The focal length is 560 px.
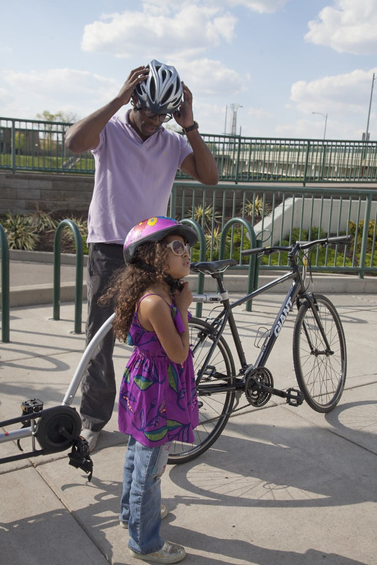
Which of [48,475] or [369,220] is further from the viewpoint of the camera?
[369,220]

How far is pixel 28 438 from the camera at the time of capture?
349 centimetres

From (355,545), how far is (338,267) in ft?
19.3

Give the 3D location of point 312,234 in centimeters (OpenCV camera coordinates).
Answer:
(211, -82, 952)

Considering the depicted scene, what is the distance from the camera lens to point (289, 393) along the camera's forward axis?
357cm

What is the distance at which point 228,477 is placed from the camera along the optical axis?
10.2 ft

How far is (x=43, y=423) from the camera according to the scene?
262 centimetres

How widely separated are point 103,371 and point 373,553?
5.61 feet

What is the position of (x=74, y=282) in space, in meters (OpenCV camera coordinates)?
(-1.50, 0.00, 7.35)

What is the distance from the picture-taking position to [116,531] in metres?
2.59

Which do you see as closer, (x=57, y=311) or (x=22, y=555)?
(x=22, y=555)

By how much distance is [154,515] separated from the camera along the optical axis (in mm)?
2402

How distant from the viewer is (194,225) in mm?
6113

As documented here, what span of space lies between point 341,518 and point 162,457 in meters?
1.03

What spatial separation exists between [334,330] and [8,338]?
2895 mm

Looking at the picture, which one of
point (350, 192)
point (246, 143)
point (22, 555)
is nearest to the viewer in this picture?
point (22, 555)

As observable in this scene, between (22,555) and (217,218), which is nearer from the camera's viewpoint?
(22,555)

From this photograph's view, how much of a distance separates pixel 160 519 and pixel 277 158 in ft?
42.4

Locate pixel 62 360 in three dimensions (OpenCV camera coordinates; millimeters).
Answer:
(-1074, 666, 4758)

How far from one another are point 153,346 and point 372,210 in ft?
30.0

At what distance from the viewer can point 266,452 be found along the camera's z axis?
3400mm

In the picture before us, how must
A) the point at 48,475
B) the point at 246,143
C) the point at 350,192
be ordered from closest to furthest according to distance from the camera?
the point at 48,475
the point at 350,192
the point at 246,143

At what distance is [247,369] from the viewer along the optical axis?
3389mm
